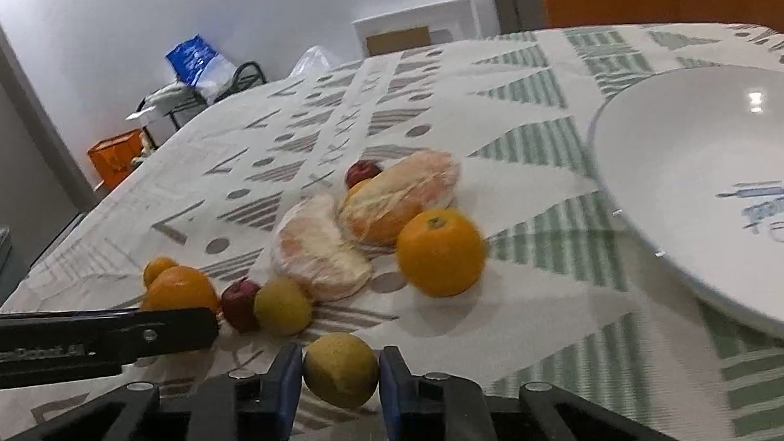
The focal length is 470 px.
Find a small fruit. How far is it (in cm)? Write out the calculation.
Location: (338, 367)
Opposite edges: (340, 332), (340, 407)
Apparent size = 407 − 332 = 75 px
Physical size ≈ 2.2 cm
Depth = focal length × physical size ÷ apparent size = 470 × 2.2 ÷ 75 = 13.8 cm
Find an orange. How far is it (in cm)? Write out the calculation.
Location: (440, 248)
Opposite edges: (410, 221), (473, 284)
Apparent size = √((473 − 410)² + (284 − 221)²) = 89 px
Physical size ≈ 3.8 cm
Depth = focal length × physical size ÷ apparent size = 470 × 3.8 ÷ 89 = 20.1 cm
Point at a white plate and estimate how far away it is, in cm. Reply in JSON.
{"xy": [716, 162], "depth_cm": 19.3}
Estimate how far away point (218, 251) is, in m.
0.30
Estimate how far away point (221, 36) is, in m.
1.85
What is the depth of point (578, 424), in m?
0.08
